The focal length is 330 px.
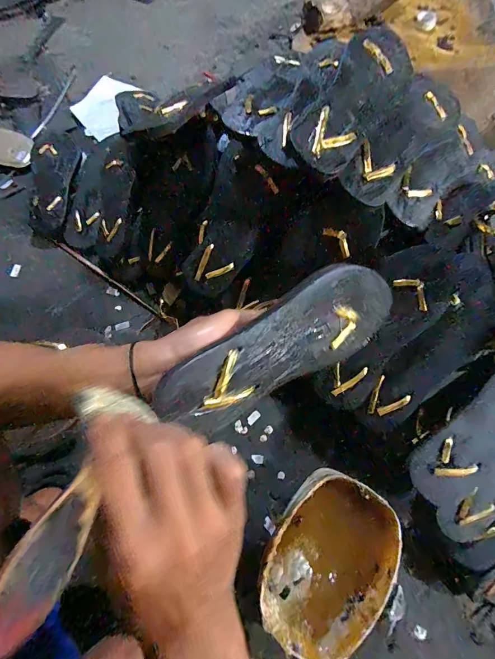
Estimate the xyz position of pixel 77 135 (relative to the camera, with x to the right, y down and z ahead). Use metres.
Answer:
(-0.374, -0.427, 0.736)

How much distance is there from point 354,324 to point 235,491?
191mm

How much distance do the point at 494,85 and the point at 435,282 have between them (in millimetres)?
537

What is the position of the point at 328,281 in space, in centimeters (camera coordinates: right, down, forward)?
(6.8, -4.1, 28.2)

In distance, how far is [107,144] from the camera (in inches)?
25.39

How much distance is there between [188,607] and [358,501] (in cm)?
30.8

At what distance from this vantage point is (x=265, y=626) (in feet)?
1.219

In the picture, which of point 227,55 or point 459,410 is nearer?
point 459,410

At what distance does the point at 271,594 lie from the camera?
40.6cm

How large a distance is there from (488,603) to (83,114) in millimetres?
1154

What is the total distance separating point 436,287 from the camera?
1.319 feet

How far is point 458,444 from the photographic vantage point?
403 mm

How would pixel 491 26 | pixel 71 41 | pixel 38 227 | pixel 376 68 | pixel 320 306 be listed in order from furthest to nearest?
pixel 71 41
pixel 491 26
pixel 38 227
pixel 376 68
pixel 320 306

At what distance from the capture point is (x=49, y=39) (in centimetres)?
80.9

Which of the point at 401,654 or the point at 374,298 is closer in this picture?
the point at 374,298

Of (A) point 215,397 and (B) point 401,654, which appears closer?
(A) point 215,397

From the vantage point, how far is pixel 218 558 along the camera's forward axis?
18.7cm

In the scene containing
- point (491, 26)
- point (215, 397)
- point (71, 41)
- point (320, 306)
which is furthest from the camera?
point (71, 41)

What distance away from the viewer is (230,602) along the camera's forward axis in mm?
201

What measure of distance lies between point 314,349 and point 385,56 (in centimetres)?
35.8

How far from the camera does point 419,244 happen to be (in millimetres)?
404

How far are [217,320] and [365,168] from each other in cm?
25.1

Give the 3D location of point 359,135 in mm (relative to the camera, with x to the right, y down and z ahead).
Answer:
(121, -209, 360)
